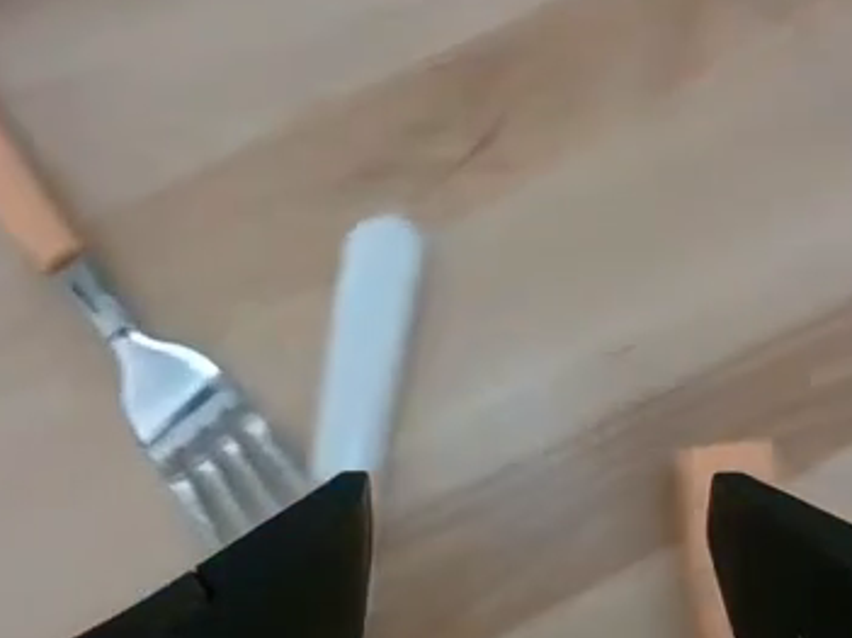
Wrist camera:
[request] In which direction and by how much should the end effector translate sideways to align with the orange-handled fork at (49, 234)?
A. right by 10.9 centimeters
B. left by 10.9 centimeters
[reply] B
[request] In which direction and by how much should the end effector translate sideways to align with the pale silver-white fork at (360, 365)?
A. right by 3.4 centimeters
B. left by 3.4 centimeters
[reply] B
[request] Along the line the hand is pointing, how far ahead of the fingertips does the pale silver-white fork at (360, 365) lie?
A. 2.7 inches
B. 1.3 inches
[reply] A
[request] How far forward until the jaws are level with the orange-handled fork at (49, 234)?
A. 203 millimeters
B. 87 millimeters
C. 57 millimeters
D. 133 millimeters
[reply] B
